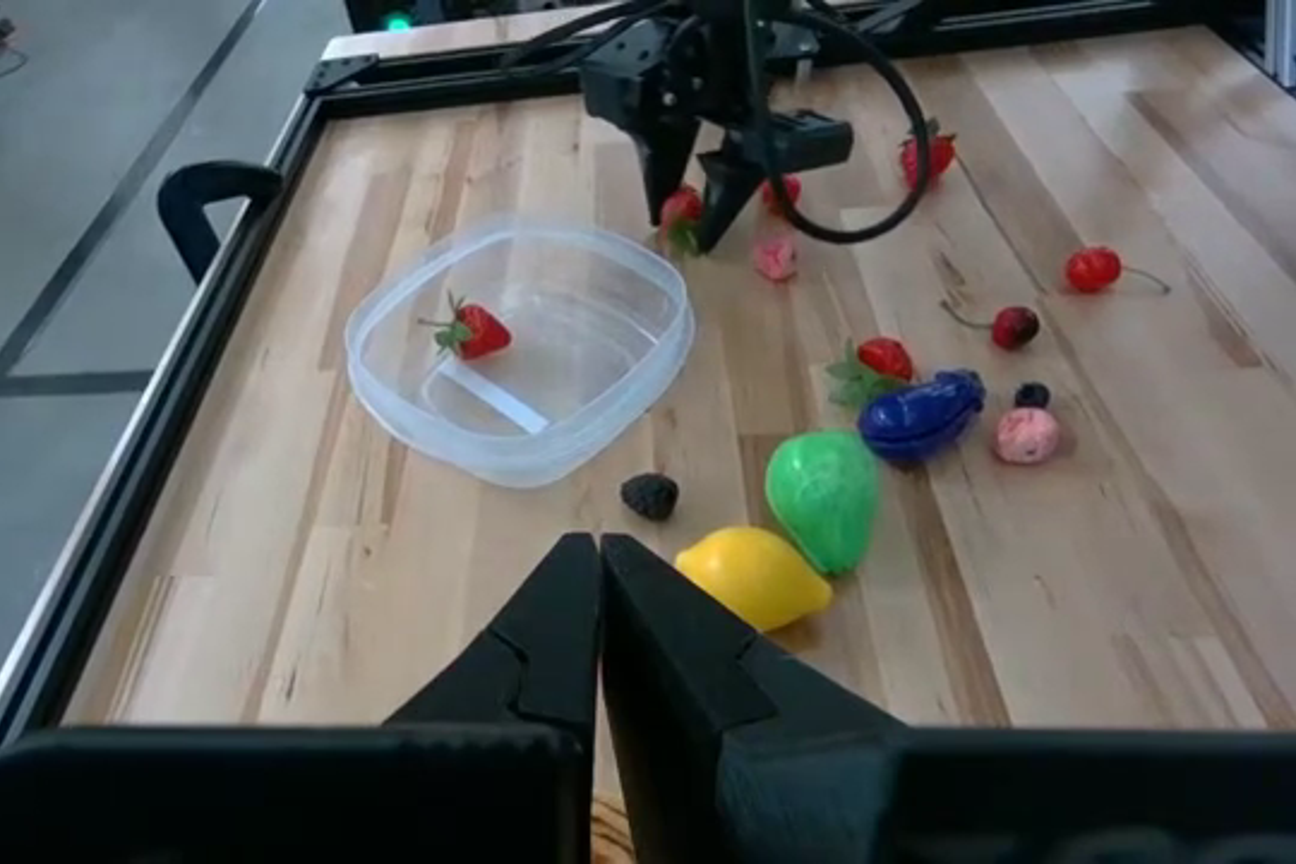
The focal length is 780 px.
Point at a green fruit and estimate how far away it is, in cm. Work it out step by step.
Position in the image: (824, 476)
Edges: (822, 433), (822, 572)
Apparent size = 572 - 433 = 139 px
Real size ~ 6.2 cm
Depth = focal length * real size / apparent size = 780 * 6.2 / 139 = 34.8 cm
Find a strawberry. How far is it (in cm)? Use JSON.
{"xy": [471, 334], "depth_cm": 47.4}
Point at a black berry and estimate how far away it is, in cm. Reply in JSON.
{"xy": [646, 490], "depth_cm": 38.2}
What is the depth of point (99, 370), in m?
2.08
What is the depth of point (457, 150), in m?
0.67
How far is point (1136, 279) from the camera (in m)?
0.45
